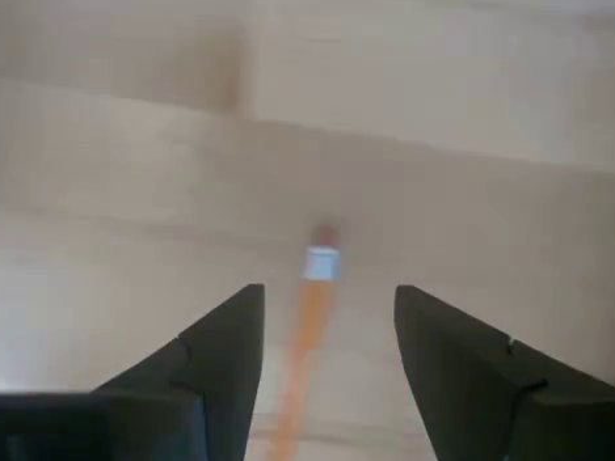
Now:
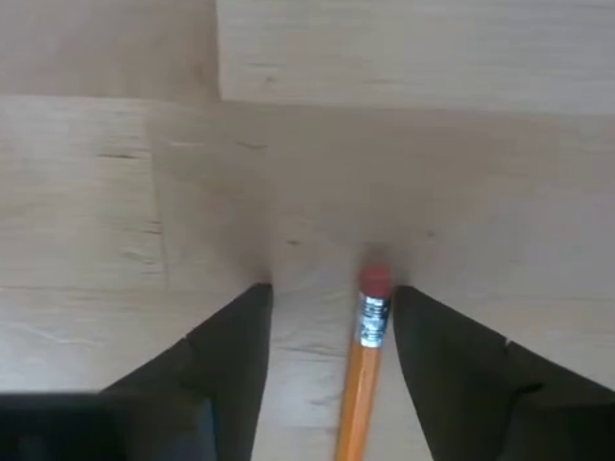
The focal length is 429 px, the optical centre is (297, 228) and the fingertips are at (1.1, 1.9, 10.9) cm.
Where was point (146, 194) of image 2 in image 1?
[185, 168]
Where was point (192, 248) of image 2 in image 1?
[204, 203]
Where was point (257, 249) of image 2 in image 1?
[243, 208]
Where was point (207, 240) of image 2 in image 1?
[214, 199]
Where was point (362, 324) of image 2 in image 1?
[312, 263]
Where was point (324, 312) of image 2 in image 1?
[283, 254]
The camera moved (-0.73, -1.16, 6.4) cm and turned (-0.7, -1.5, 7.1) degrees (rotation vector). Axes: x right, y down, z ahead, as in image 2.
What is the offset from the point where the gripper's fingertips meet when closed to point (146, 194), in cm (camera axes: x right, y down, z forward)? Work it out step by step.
Same point in image 1: (185, 168)
Lens distortion: small
Corrected for the turn = (185, 168) rotated by (0.7, 1.5, -7.1) degrees = (190, 177)
Disparity in x = 190 − 146 = 44 px
Pixels from centre = 190 − 297 = -107 px
Depth = (focal length × move right − pixels from centre × move ahead) / disparity = (429 × (-0.73) − (-107) × 6.4) / 44 = (-313.17 − (-684.8)) / 44 = 371.63 / 44 = 8.4 cm
Right of the camera = (x − centre x) × depth / focal length = (146 − 297) × 8.4 / 429 = -3.0 cm
Down from the camera = (y − centre y) × depth / focal length = (194 − 228) × 8.4 / 429 = -0.7 cm
Offset = (right, down, depth) − fingertips = (-3.0, -0.7, 8.4) − (1.1, 1.9, 10.9) = (-4.1, -2.6, -2.5) cm
Between the fingers? no
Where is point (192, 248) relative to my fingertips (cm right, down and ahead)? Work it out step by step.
Same point in image 1: (204, 203)
Lens distortion: small
Corrected for the turn = (204, 203) rotated by (0.7, 1.5, -7.1) degrees = (213, 209)
Disparity in y = 209 − 248 = -39 px
Pixels from centre = 209 − 228 = -19 px
Depth = (focal length × move down − pixels from centre × move ahead) / disparity = (429 × (-1.16) − (-19) × 6.4) / (-39) = (-497.64 − (-121.6)) / (-39) = -376.04 / (-39) = 9.6 cm
Right of the camera = (x − centre x) × depth / focal length = (192 − 297) × 9.6 / 429 = -2.3 cm
Down from the camera = (y − centre y) × depth / focal length = (248 − 228) × 9.6 / 429 = 0.4 cm
Offset = (right, down, depth) − fingertips = (-2.3, 0.4, 9.6) − (1.1, 1.9, 10.9) = (-3.4, -1.5, -1.3) cm
Between the fingers? maybe
